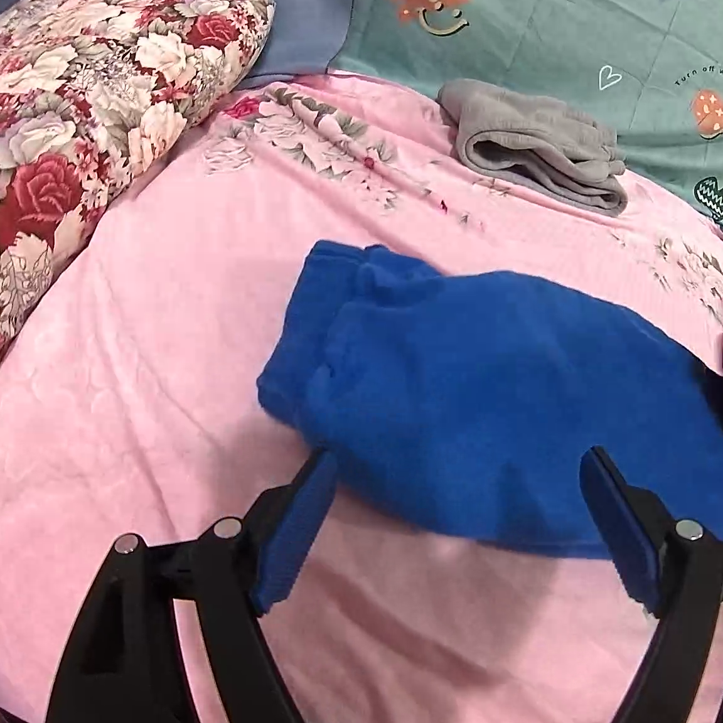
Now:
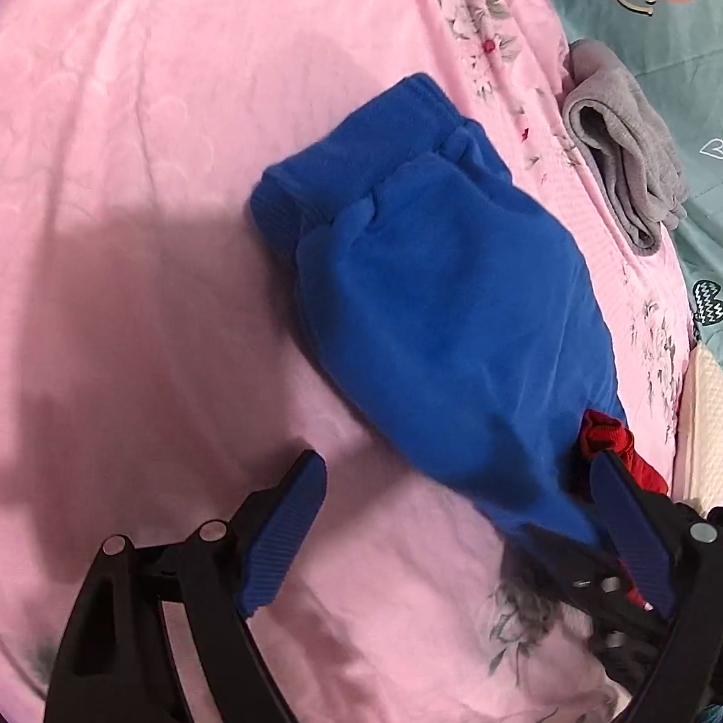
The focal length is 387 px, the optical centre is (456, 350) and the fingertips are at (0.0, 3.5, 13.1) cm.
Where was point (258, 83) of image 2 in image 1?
[225, 325]
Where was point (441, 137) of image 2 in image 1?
[351, 282]
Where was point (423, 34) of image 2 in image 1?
[313, 196]
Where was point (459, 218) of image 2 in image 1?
[386, 330]
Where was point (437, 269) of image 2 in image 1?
[395, 381]
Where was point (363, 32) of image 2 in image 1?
[270, 234]
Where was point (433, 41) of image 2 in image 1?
[323, 197]
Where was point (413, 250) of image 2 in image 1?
[371, 377]
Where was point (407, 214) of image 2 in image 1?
[352, 356]
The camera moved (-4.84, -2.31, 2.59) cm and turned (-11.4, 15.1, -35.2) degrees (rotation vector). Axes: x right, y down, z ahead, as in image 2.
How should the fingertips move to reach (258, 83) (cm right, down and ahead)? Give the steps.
In image 1: (225, 325)
Lens distortion: too large to triangulate
Depth ≈ 11.4 cm
Right of the camera ≈ -8.1 cm
Down from the camera ≈ -10.9 cm
Offset = (right, down, depth) - fingertips = (-8.1, -10.9, 11.4) - (0.0, 3.5, 13.1) = (-8.1, -14.4, -1.7) cm
If I closed now, would that point be between the fingertips? no
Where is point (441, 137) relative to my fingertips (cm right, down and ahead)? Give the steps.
In image 1: (351, 282)
Lens distortion: large, but it mostly cancels out here
Corrected for the turn = (351, 282) rotated by (11.4, -15.1, 35.2) degrees = (322, 100)
Disparity in x = 322 - 441 = -119 px
Pixels from centre = 322 - 456 = -134 px
Depth = (focal length · move right - pixels from centre · move ahead) / disparity = (387 · (-4.84) - (-134) · 2.59) / (-119) = (-1873.08 - (-347.06)) / (-119) = -1526.02 / (-119) = 12.8 cm
Right of the camera ≈ -0.5 cm
Down from the camera ≈ -7.9 cm
Offset = (right, down, depth) - fingertips = (-0.5, -7.9, 12.8) - (0.0, 3.5, 13.1) = (-0.5, -11.4, -0.3) cm
If I closed now, would that point be between the fingertips? no
